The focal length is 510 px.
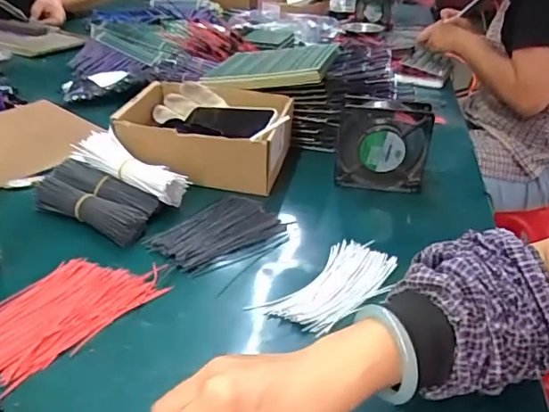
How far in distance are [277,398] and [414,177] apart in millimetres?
464

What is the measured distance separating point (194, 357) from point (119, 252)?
0.18 metres

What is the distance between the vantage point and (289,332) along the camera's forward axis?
1.586 feet

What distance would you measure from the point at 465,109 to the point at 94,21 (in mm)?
979

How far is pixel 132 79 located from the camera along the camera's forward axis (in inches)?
39.16

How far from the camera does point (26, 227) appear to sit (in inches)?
24.57

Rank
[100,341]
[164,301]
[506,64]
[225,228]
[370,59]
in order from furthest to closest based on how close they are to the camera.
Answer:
[506,64] > [370,59] > [225,228] > [164,301] > [100,341]

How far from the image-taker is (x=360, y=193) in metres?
0.73

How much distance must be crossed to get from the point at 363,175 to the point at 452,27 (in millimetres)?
708

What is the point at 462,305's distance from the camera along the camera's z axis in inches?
13.96

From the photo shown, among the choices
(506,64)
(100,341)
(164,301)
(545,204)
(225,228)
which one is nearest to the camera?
(100,341)

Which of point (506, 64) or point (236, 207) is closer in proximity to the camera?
point (236, 207)

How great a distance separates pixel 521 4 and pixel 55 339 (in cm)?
106.6

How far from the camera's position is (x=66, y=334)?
45.5 cm

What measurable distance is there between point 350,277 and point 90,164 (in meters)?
0.37

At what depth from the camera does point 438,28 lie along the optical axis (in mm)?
1231

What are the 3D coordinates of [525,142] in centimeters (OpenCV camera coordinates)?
(55.6, -14.1, 114.1)

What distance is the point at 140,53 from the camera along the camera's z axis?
122.4cm

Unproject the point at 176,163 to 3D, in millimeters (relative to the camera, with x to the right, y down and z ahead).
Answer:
(-130, -56, 680)

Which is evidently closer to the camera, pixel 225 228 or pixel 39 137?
pixel 225 228

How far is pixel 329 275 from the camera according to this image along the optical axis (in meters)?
0.54

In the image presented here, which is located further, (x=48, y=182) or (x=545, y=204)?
(x=545, y=204)

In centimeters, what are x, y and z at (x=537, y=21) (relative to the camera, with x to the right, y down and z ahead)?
(53.5, -37.4, 104.5)
